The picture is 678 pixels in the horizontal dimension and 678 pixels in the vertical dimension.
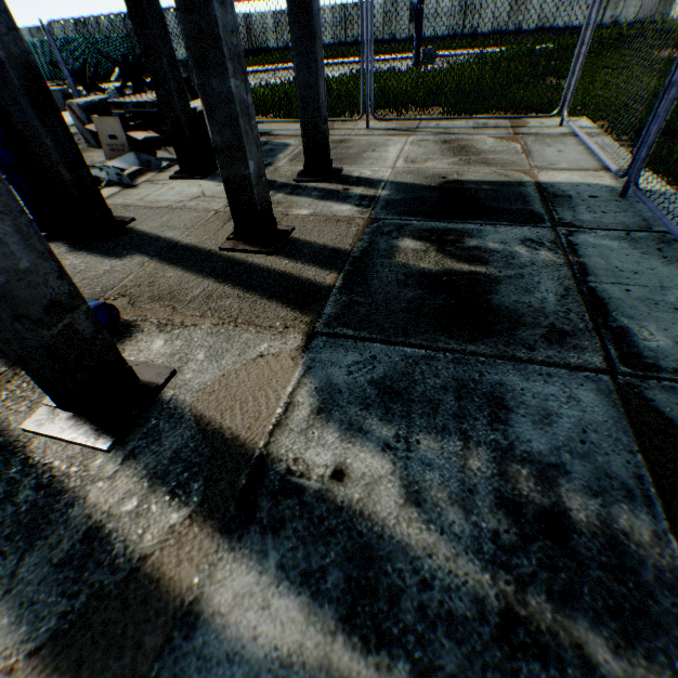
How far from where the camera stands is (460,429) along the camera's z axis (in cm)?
185

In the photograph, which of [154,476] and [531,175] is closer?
[154,476]

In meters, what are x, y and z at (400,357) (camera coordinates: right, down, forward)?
(0.40, 0.13, 2.27)

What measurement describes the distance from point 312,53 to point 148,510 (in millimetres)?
4975

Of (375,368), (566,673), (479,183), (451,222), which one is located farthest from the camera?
(479,183)

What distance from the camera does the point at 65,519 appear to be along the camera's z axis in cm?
161

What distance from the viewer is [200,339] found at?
8.32 ft

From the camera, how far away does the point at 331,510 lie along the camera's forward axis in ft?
5.15

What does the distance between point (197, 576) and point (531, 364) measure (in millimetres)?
2093

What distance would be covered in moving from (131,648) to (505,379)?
6.99 ft

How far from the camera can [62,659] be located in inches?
48.7

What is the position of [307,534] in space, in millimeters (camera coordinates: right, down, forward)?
(-139, 851, 1501)

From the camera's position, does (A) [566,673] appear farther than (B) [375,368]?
No

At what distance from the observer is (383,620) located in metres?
1.27

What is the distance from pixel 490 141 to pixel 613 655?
699cm

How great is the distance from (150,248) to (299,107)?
2.71 meters

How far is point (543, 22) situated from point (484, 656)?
43828 mm

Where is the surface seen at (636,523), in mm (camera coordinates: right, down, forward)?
(1252, 779, 1459)

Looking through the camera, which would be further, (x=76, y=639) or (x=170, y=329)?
(x=170, y=329)

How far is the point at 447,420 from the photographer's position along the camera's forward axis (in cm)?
189

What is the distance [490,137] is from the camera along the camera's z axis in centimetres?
639

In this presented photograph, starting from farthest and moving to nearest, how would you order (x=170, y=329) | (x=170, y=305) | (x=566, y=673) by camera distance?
(x=170, y=305) → (x=170, y=329) → (x=566, y=673)

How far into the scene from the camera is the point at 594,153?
15.9 feet
